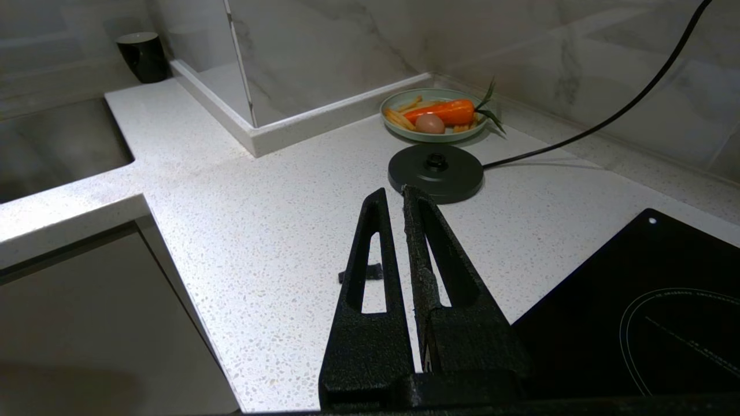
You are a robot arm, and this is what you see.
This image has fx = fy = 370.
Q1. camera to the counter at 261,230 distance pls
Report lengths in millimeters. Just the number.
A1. 479

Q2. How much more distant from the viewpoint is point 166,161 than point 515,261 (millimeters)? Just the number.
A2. 191

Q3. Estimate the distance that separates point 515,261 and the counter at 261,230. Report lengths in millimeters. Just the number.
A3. 311

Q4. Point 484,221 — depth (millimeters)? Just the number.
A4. 475

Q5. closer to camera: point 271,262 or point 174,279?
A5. point 271,262

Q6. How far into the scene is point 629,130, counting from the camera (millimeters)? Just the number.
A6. 526

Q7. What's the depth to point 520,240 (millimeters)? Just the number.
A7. 446

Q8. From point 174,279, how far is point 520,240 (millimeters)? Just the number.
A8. 582

